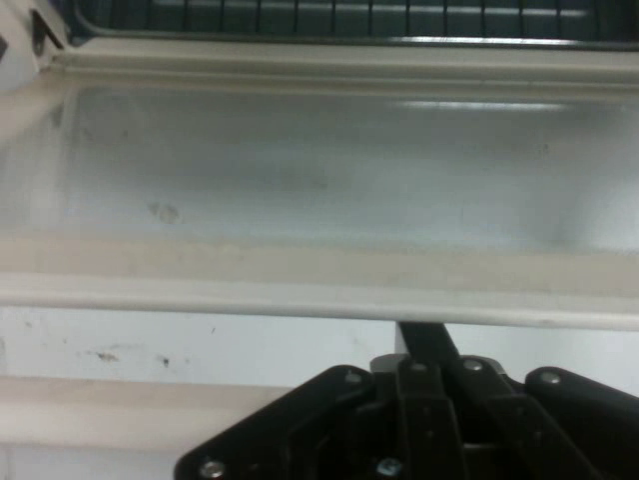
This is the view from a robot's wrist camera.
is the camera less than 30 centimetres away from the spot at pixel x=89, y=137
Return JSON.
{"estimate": false}
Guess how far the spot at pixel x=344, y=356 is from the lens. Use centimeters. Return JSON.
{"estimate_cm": 36.2}
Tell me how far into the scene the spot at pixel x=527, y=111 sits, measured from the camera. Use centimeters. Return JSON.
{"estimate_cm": 39.9}
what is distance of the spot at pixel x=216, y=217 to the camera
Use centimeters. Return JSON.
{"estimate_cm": 39.0}
